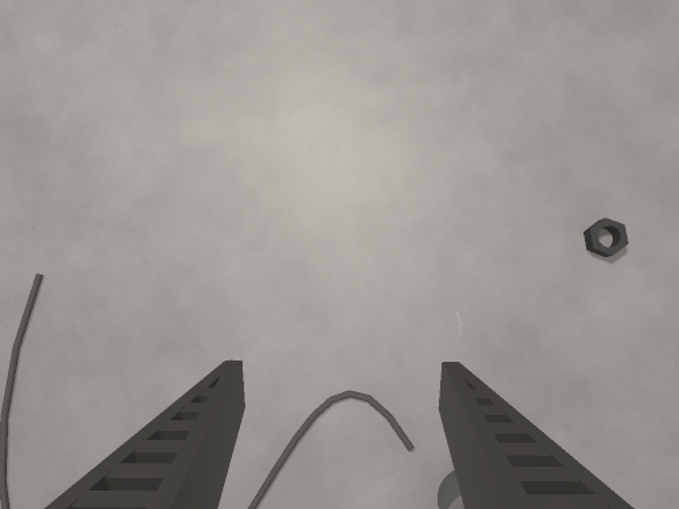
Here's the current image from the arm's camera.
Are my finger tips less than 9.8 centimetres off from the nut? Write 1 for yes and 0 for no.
0

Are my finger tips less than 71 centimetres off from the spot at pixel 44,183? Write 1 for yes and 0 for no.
1

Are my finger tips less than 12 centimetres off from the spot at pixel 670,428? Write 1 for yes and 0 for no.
0

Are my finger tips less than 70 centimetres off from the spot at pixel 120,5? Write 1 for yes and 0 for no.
1

